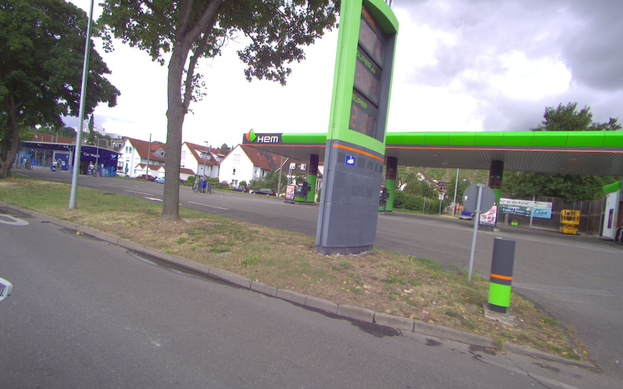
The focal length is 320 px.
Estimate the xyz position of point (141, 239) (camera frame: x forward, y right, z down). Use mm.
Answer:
(7263, -3877, 795)

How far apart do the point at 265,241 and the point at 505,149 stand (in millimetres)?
16293

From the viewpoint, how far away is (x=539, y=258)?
10.4 m

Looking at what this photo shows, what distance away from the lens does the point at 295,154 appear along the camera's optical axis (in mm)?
31119

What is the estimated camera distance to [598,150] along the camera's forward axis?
1586cm

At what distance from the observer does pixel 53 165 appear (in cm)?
4785

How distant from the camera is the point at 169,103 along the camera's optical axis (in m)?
8.52

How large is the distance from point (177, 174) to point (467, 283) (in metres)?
7.46

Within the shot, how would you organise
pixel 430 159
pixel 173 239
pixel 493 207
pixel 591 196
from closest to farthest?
pixel 493 207
pixel 173 239
pixel 430 159
pixel 591 196

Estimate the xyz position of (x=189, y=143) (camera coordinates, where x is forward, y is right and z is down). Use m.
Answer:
(79.17, -30.64, -14.35)

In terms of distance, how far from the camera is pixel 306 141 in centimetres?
2475

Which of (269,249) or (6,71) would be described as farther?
(6,71)

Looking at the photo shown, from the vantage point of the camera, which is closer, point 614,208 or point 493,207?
point 493,207

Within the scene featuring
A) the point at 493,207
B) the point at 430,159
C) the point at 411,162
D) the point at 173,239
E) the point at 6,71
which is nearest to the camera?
the point at 493,207

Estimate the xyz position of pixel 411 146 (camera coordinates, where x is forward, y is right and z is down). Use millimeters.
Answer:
(20650, 6346, -3560)

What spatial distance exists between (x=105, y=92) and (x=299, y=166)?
114ft

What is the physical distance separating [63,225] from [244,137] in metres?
20.6

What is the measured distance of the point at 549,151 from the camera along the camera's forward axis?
16932mm

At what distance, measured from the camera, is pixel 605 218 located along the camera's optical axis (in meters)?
26.5

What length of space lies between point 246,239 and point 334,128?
314 centimetres

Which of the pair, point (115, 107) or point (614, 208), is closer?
point (115, 107)

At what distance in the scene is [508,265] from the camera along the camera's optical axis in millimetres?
4461

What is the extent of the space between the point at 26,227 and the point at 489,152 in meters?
21.5
